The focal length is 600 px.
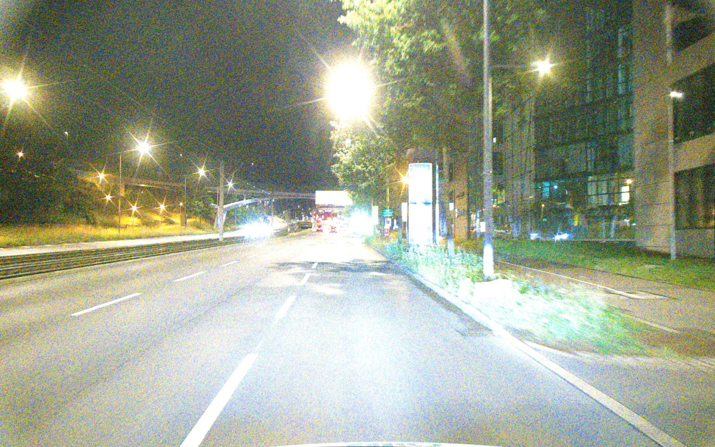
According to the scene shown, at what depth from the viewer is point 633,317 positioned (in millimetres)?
8929

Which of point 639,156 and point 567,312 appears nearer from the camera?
point 567,312

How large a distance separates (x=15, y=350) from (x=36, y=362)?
2.53ft

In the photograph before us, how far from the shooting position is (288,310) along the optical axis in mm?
10613

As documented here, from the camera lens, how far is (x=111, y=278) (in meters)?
15.3

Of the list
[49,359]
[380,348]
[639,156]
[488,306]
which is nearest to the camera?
[49,359]

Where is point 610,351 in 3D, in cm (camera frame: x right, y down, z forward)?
(289, 147, 703)

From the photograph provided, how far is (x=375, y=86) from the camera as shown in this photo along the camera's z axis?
18.6 m

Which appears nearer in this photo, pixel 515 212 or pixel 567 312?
pixel 567 312

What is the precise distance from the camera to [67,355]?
6801 mm

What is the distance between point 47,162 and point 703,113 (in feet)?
220

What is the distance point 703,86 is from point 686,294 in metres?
12.8

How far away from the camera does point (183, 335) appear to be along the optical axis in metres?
8.05

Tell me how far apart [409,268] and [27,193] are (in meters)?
63.4

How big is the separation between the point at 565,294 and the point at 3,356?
26.5 ft

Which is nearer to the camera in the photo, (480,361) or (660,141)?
(480,361)

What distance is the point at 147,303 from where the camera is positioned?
10991mm

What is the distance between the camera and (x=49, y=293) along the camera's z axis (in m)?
11.8

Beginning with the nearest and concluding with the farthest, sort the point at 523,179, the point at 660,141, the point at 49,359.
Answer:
the point at 49,359 < the point at 660,141 < the point at 523,179

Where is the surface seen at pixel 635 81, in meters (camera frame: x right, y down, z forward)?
(12.46, -6.03, 27.58)

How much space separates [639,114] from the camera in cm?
2727

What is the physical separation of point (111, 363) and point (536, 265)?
1754 cm

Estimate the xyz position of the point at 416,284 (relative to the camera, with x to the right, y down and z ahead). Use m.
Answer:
(1.42, 1.64, 15.99)
